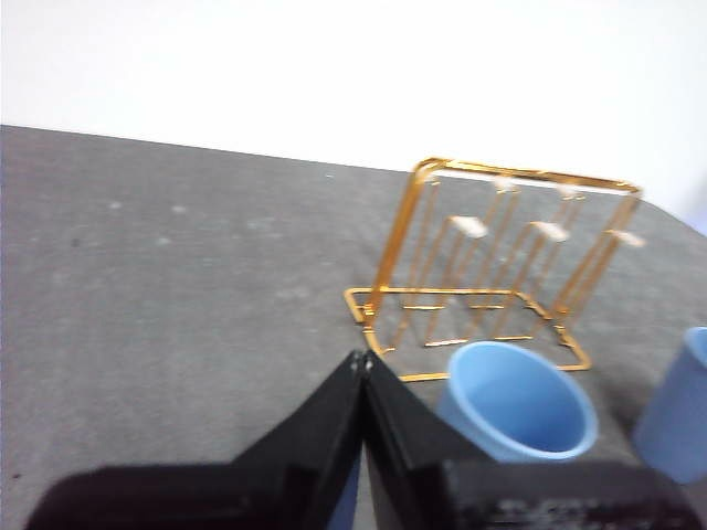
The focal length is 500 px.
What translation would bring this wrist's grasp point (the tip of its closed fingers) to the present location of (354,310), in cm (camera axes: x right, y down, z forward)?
(-0.7, 1.7, 35.2)

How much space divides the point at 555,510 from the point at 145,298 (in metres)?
0.428

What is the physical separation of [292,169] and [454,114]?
0.960ft

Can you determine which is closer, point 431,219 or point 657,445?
point 657,445

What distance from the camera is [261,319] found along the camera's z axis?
17.39 inches

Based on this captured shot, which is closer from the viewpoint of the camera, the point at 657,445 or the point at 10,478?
the point at 10,478

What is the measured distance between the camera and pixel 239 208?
0.600 meters

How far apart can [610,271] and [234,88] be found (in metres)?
0.586

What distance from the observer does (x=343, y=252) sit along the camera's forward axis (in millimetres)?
576

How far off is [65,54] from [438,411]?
0.618 m

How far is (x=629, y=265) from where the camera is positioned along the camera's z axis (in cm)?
75.0

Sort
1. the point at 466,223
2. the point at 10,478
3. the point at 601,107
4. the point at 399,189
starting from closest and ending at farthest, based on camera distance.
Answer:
the point at 10,478 < the point at 466,223 < the point at 399,189 < the point at 601,107

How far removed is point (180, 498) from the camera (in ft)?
0.171

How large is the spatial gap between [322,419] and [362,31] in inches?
27.99

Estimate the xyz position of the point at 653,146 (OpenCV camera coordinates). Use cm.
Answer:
(58.2, -23.9, 100.7)

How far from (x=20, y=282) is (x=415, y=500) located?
1.448 feet

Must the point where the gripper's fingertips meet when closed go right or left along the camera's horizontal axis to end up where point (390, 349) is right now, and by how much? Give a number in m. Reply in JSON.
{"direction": "right", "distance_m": 0.026}

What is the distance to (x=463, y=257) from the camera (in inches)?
25.06

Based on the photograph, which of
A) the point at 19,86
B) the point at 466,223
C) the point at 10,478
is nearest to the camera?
the point at 10,478

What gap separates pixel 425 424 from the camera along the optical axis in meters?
0.090

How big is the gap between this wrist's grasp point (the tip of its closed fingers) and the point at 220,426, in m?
0.244

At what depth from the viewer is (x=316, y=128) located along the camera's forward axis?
766 mm

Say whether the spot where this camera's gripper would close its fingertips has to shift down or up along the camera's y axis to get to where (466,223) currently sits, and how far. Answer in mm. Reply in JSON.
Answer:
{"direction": "up", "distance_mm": 57}

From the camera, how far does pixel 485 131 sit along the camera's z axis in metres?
0.868

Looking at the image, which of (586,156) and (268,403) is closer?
(268,403)

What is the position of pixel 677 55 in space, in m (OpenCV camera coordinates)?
(0.565, -0.376, 0.899)

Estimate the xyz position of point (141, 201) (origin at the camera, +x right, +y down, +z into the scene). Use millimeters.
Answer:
(-243, -71, 558)
